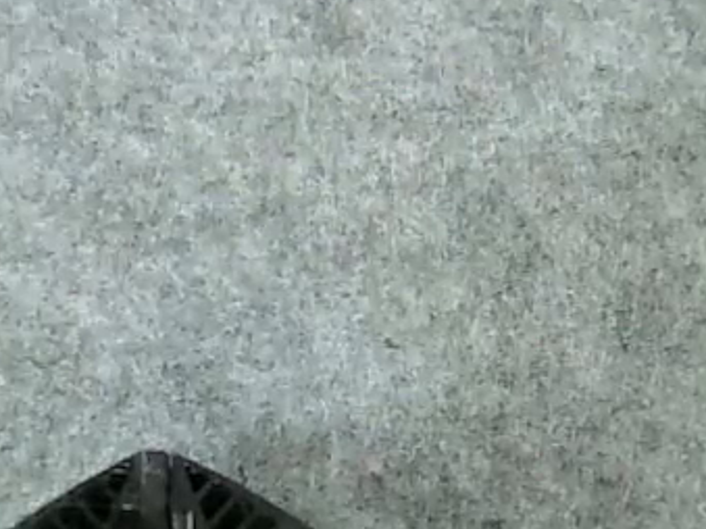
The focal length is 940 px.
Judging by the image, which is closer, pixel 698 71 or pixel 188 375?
pixel 188 375

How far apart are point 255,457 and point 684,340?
72 mm

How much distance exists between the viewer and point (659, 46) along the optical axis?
0.589 feet

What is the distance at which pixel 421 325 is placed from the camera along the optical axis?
15.9cm

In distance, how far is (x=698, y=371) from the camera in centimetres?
16.3

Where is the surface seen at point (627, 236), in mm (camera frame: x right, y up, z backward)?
(45, 4, -169)

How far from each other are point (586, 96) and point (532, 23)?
0.016m

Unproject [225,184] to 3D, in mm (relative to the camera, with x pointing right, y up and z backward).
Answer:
(-22, 14, -162)

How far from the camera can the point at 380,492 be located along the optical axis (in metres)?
0.150

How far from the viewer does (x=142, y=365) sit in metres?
0.151

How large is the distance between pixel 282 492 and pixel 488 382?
38 mm

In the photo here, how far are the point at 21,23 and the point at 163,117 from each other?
3.1 cm

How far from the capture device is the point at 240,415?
151 mm

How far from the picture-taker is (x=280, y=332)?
156 millimetres

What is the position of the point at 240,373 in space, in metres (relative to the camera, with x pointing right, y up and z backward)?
(-0.018, -0.018, -0.153)

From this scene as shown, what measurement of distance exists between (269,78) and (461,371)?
0.199ft

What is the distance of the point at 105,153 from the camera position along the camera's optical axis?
161 millimetres

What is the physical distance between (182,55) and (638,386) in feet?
0.311

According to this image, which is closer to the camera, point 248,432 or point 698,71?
point 248,432

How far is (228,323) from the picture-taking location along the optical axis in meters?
0.155
